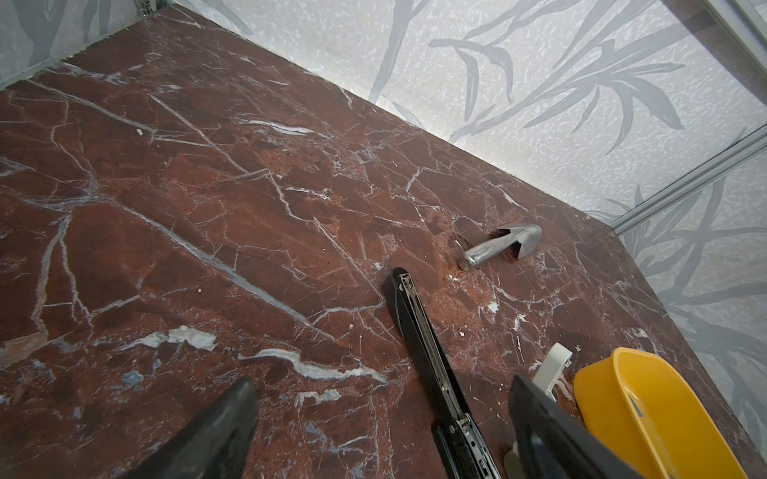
1. Out of the shiny metal trowel located at column 525, row 233 and the yellow tray located at column 637, row 426, which is closer to the end effector?
The yellow tray.
